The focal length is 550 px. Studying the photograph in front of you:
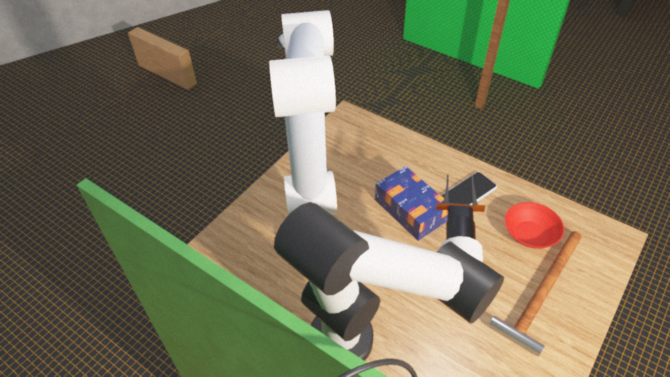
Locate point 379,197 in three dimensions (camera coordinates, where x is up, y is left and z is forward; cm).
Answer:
(-2.3, -10.9, 135.5)

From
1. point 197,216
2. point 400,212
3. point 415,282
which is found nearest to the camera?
point 415,282

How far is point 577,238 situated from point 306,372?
0.744 meters

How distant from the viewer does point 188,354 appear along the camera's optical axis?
1.318m

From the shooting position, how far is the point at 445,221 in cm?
132.6

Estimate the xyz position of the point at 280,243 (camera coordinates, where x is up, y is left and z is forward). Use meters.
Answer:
(-0.082, 0.081, 0.823)

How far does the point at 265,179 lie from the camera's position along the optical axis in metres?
1.435

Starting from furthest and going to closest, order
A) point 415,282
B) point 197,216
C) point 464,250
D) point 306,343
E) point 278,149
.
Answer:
point 278,149
point 197,216
point 464,250
point 415,282
point 306,343

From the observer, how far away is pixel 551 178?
257.9 centimetres

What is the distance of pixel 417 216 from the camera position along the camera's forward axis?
4.148 feet

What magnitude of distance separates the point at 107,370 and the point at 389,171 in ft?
4.305

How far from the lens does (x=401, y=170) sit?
4.465 feet

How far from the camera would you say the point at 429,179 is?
1.428m

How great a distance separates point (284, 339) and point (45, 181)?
2230 mm

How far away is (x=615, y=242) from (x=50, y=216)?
7.443 feet

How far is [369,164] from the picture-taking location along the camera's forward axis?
146.7 cm

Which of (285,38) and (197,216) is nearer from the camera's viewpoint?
(285,38)

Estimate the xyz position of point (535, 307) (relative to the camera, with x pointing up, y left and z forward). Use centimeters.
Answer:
(-24.8, -41.8, 114.9)

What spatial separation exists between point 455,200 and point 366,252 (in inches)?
23.36

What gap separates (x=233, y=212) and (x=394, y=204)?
0.396 meters

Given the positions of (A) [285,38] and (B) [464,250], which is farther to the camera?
(A) [285,38]

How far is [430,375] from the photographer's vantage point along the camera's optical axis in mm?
1082
